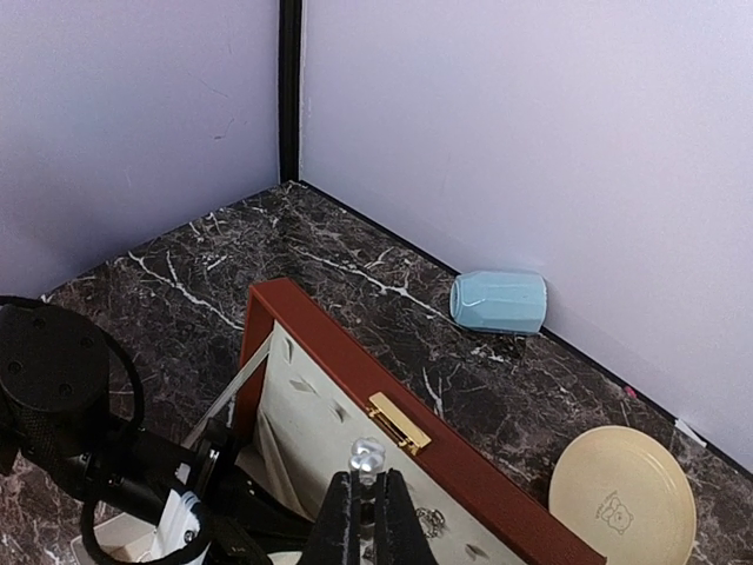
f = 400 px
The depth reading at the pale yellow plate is 34 cm.
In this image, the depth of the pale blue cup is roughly 47 cm.
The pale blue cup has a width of 7 cm.
